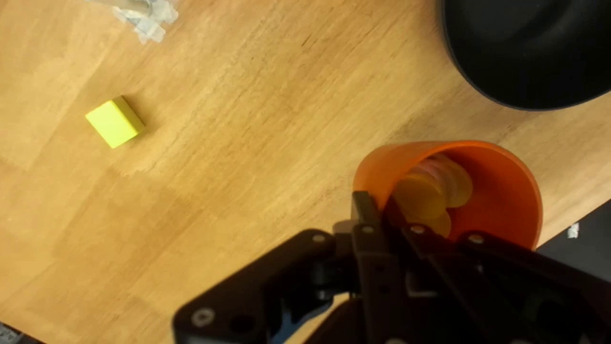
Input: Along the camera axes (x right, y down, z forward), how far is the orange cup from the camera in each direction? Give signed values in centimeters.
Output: 10.4, 2.0, 18.6
